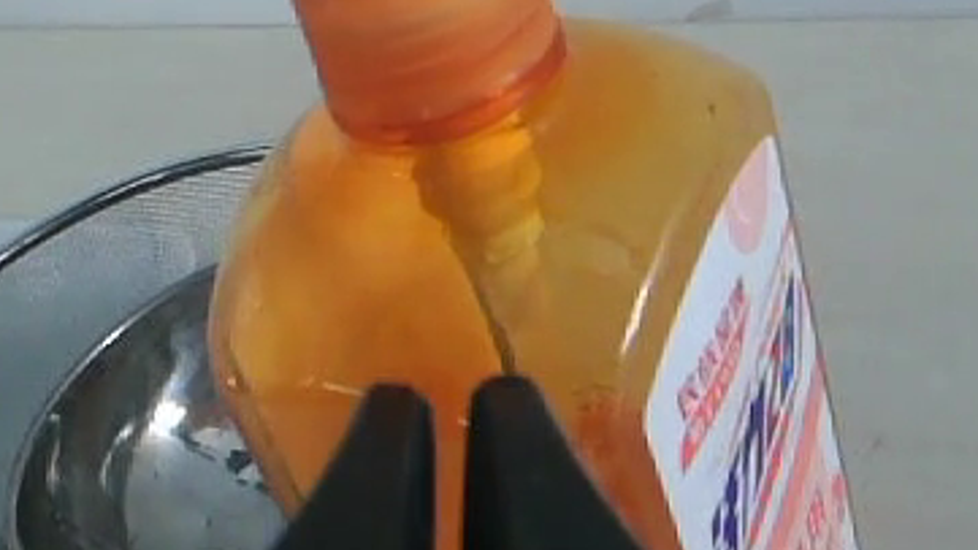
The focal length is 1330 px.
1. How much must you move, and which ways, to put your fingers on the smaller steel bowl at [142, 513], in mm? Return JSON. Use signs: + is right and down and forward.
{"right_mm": -91, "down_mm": 181, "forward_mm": 235}
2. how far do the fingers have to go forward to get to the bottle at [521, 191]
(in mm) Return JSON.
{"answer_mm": 57}
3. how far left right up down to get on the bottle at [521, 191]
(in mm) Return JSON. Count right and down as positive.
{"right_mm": 10, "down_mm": -2}
